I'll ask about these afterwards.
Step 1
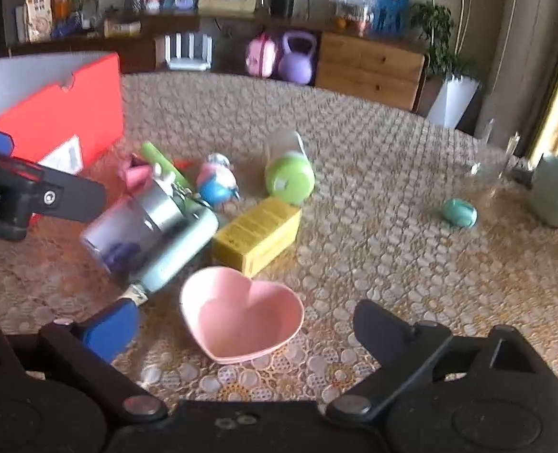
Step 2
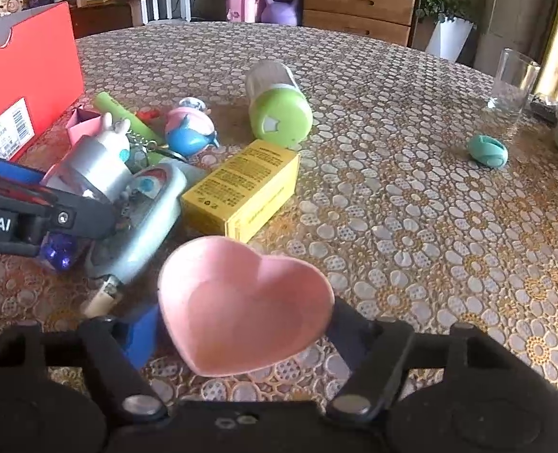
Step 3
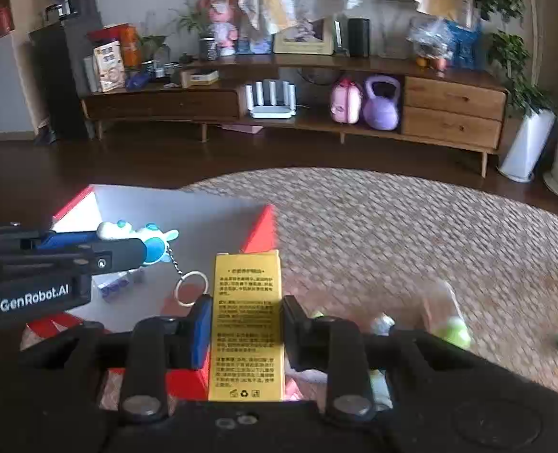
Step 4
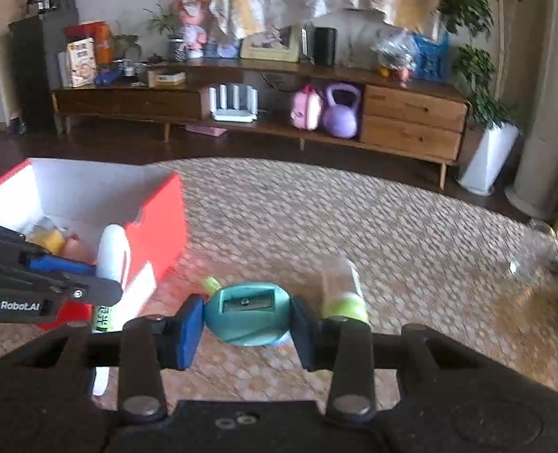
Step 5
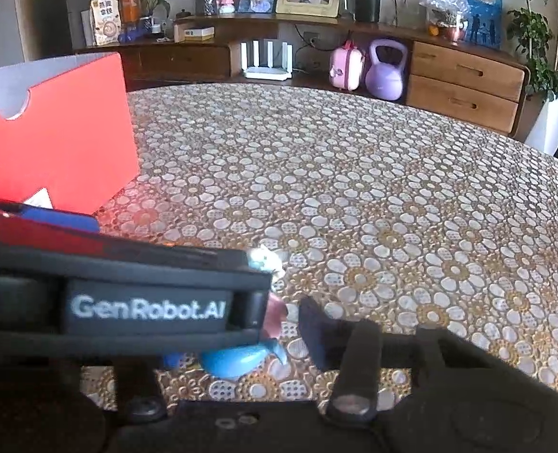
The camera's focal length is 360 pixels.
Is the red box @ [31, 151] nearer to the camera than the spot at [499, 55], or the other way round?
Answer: The red box @ [31, 151], by the look of it.
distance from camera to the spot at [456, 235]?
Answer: Its depth is about 241 mm.
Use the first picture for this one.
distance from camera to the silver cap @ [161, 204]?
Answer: It's about 234 mm away.
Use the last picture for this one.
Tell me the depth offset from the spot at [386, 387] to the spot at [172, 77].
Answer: I'd say 1627 mm.
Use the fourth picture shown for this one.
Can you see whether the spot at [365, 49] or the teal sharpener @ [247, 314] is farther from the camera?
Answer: the spot at [365, 49]
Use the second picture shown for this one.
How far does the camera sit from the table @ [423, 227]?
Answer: The camera is 221 mm from the table @ [423, 227].
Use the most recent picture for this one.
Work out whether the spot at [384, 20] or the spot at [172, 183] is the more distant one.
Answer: Looks like the spot at [384, 20].
